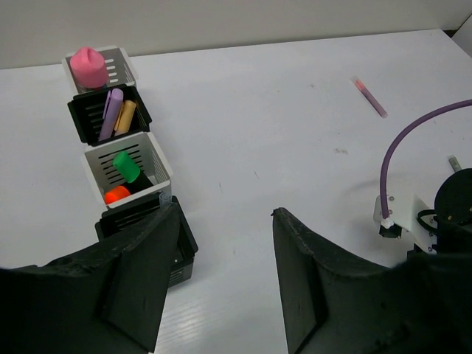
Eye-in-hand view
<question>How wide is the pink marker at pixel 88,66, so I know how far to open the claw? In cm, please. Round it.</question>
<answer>That'd be about 4cm.</answer>
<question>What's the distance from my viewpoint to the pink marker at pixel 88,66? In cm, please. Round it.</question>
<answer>36cm from the camera.</answer>
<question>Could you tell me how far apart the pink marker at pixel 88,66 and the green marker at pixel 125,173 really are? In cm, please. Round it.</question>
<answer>roughly 15cm</answer>
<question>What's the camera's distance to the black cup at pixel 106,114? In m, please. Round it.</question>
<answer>Looks like 0.38m.</answer>
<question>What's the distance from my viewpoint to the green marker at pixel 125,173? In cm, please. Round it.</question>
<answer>Estimated at 35cm.</answer>
